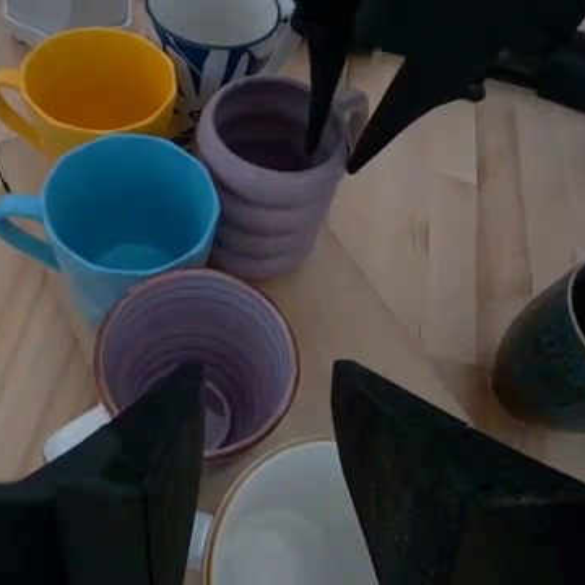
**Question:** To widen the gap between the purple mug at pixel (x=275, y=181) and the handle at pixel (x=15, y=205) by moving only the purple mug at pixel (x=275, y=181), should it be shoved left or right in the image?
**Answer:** right

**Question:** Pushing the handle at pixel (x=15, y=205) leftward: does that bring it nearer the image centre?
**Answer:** no

